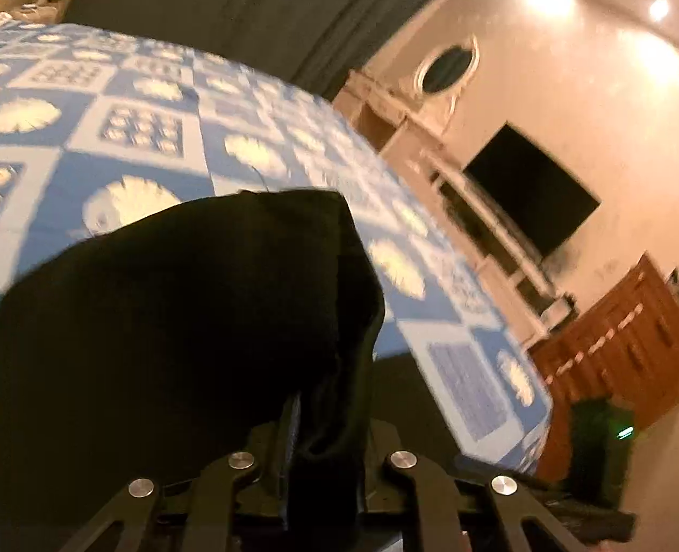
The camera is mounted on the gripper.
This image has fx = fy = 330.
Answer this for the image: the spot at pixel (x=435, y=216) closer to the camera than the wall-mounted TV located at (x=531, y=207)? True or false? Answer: false
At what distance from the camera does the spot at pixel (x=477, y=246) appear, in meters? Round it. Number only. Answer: 1.85
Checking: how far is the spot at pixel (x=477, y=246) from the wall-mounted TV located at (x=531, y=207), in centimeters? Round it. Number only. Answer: 42
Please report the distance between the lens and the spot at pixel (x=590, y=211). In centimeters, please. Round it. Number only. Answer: 135
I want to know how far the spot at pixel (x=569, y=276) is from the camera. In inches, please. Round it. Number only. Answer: 63
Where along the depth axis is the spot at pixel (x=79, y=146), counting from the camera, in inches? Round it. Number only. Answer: 12
